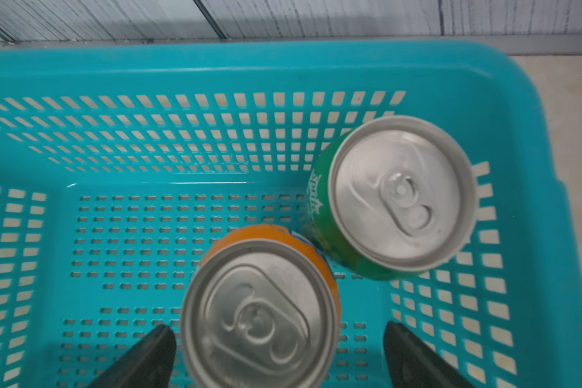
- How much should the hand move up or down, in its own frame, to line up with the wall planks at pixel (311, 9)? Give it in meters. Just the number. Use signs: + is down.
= -0.139
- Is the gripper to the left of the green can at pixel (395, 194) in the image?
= Yep
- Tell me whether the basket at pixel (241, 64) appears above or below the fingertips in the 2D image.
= Above
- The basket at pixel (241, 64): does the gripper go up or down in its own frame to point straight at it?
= up
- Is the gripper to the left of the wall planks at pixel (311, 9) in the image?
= Yep
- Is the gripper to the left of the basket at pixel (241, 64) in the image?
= Nope
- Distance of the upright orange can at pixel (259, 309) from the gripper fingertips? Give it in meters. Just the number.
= 0.023
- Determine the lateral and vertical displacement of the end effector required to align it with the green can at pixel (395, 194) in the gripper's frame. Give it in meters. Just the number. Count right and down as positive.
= [0.042, -0.052]
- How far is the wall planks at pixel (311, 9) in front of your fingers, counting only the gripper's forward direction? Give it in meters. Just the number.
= 0.186
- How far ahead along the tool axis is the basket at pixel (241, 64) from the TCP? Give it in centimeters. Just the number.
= 6.6
